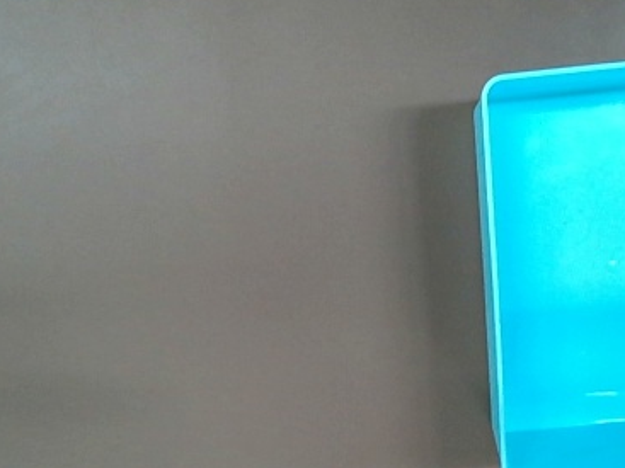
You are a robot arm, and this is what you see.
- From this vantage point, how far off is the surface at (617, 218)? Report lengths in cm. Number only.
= 55.9
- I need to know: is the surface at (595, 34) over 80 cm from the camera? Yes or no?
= no
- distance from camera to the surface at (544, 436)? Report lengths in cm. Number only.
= 57.3
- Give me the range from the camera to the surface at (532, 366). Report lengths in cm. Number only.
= 58.2
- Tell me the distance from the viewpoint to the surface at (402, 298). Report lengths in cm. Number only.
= 58.4
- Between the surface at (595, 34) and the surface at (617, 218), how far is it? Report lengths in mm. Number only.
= 154
